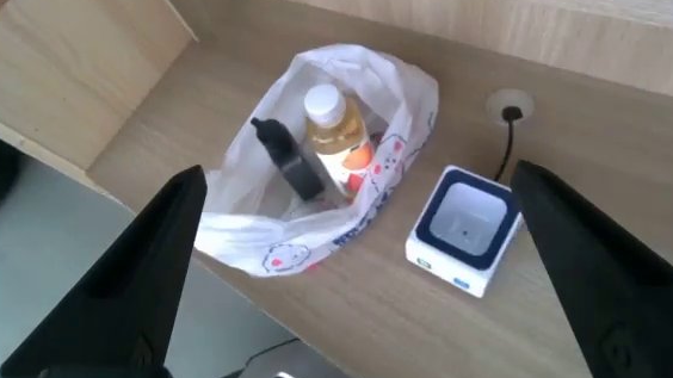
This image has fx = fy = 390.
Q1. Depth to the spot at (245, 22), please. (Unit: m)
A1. ~0.737 metres

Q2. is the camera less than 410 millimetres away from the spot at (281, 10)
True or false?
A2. False

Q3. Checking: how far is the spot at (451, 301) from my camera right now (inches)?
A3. ~16.9 inches

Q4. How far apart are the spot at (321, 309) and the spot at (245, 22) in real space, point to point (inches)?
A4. ~22.0 inches

